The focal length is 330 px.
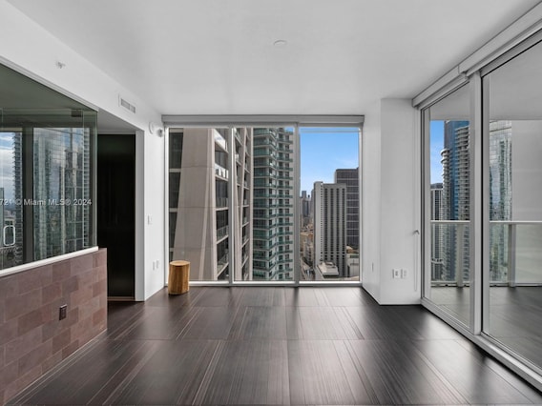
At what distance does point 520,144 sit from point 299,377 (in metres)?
2.60

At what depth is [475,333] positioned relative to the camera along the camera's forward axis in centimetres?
316

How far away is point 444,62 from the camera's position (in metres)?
3.32

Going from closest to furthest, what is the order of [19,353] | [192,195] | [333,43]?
[19,353], [333,43], [192,195]

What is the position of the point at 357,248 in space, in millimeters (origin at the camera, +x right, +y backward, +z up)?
(1433, -5452, -751)

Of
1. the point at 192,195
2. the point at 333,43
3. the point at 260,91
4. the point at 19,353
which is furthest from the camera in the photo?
the point at 192,195

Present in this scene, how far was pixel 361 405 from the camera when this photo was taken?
2190 mm

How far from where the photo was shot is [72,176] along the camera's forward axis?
3116 millimetres

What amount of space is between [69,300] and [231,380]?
163 cm

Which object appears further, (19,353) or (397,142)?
(397,142)

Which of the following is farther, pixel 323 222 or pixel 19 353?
pixel 323 222

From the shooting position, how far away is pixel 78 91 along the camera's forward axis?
10.2 feet

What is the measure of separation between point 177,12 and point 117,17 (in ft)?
1.53

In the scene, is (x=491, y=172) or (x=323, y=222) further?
(x=323, y=222)

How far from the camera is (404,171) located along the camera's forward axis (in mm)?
4455

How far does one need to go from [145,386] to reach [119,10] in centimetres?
276

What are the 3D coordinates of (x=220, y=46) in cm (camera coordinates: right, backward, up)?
(-45, -296, 141)

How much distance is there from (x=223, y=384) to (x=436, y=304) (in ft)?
9.50

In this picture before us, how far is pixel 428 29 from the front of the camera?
8.70 ft

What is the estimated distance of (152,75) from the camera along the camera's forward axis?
3680mm

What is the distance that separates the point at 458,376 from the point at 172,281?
3.84 metres

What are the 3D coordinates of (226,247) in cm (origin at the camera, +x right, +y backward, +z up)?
(-73, -548, -73)

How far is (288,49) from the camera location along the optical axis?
118 inches
